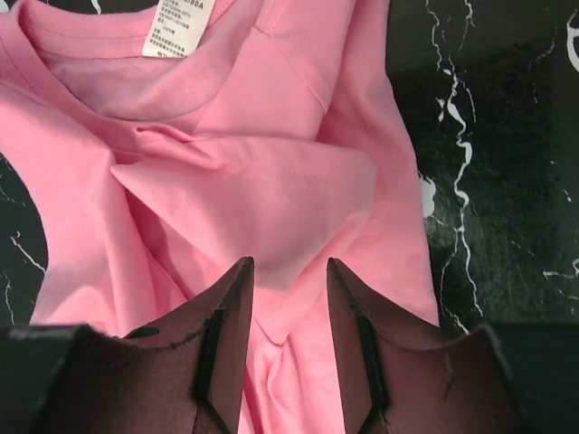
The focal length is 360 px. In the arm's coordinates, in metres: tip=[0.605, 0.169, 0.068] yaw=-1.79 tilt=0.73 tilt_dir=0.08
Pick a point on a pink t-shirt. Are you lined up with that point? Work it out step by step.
Pink t-shirt: pixel (262, 146)
Spot straight below the gripper: (297, 257)
Offset right in the image ≈ -0.020 m
Offset up in the image ≈ 0.051 m
Image right, in the arm's axes = (cos(yaw), sin(yaw)) = (cos(-1.79), sin(-1.79)) = (-0.217, -0.976)
Image up, in the arm's axes = (-sin(yaw), cos(yaw)) = (0.976, -0.217)
Move = offset right × image right + offset up × image up = -0.020 × (-0.217, -0.976) + 0.051 × (0.976, -0.217) = (0.054, 0.008) m
Goal = tip + move = (0.605, 0.169) + (0.054, 0.008) = (0.659, 0.177) m
Distance to move = √(0.054² + 0.008²) = 0.055 m
Lined up (within 0.02 m)? 0.055 ≥ 0.02, so no
